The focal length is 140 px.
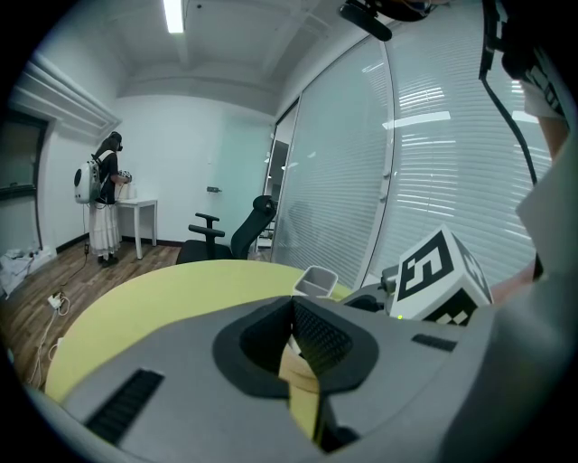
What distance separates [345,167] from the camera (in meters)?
0.592

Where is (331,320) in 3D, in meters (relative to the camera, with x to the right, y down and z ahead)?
(0.024, 0.050, 0.067)

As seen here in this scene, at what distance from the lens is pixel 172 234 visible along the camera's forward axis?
158.7cm

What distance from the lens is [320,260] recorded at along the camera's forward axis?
71.5 cm

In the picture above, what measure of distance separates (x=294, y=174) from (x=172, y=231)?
1827 mm

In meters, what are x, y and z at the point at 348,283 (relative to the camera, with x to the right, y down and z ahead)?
(0.255, 0.224, 0.535)

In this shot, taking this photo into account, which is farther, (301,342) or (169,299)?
(169,299)

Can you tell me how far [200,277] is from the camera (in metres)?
0.361

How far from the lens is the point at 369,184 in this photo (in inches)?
18.67

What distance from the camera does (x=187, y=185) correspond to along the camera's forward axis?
1520 mm

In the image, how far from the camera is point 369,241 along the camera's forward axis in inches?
17.45

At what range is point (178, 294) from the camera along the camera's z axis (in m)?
0.267

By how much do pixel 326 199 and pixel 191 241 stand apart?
1.182 metres

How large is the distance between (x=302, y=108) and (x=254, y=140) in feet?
3.072

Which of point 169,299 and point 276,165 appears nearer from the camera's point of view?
point 169,299

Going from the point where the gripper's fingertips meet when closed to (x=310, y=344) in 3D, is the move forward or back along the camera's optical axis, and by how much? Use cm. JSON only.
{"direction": "back", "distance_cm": 3.5}

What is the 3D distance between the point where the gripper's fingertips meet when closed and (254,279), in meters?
0.352

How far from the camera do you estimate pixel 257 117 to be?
5.327 feet

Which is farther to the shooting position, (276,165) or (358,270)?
(276,165)

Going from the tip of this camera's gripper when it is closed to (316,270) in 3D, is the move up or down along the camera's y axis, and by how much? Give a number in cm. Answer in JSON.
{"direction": "down", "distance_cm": 6.3}

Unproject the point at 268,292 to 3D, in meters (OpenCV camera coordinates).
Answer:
(-0.057, 0.177, 0.373)

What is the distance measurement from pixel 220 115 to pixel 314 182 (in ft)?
5.938

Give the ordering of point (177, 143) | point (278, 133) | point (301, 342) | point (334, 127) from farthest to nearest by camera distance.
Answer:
point (278, 133)
point (177, 143)
point (334, 127)
point (301, 342)

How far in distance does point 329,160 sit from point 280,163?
1452mm

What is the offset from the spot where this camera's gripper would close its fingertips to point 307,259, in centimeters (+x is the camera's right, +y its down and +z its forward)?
(11.0, 12.3, 71.4)

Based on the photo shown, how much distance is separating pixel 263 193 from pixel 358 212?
1655 mm

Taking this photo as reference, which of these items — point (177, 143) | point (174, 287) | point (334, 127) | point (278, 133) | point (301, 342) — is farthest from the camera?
point (278, 133)
